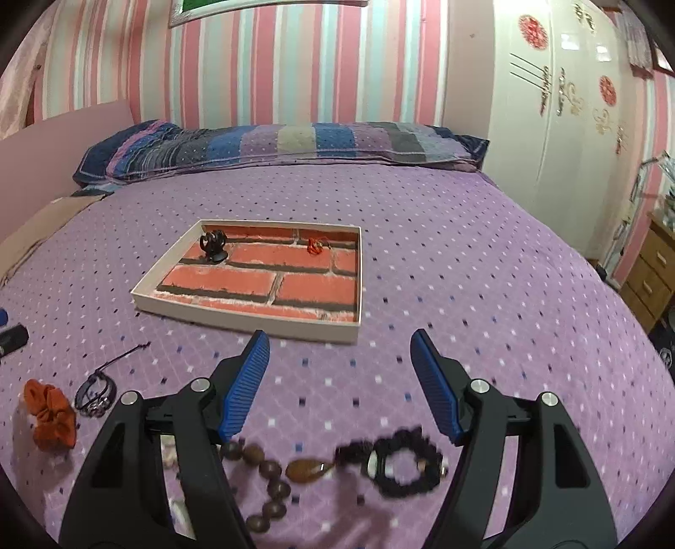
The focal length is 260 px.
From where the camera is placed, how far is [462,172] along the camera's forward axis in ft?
3.50

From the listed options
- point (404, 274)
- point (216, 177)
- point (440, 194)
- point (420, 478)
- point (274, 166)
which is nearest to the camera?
point (420, 478)

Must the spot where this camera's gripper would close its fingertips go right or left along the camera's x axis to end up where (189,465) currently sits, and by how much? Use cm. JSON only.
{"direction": "left", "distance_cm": 3.6}

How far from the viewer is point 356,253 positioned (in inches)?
18.23

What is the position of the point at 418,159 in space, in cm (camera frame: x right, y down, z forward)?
(36.6, -49.2, 105.8)

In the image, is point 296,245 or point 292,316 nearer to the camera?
point 292,316

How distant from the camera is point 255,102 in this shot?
54.59 inches

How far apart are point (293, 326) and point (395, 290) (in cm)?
16.8

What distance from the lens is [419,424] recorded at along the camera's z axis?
0.21m

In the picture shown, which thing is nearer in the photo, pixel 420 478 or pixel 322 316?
pixel 420 478

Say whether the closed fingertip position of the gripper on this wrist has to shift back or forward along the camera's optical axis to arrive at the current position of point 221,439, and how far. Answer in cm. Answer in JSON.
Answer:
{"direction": "back", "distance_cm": 7.1}

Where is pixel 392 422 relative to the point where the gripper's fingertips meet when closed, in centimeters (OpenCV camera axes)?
(5.2, 10.9, 8.4)

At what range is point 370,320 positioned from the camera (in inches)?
13.05

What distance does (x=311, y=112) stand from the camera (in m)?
1.45

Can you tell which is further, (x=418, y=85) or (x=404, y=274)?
(x=418, y=85)

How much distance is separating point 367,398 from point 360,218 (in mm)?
414

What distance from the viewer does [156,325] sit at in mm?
296

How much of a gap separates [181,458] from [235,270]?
0.39 meters

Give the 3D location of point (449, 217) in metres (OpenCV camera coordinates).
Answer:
(0.286, -0.130, 0.609)

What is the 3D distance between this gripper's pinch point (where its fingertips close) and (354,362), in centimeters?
16.5

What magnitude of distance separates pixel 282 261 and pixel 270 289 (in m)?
0.07

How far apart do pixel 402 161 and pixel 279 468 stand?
1141mm

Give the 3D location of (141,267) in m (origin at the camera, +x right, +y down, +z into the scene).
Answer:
(-0.379, -0.004, 0.402)

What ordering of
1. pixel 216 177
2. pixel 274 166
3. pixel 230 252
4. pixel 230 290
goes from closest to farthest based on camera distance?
pixel 230 290 < pixel 230 252 < pixel 216 177 < pixel 274 166

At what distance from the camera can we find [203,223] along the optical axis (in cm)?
48.9

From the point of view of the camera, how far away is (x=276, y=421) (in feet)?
0.70

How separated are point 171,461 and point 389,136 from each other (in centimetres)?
126.5
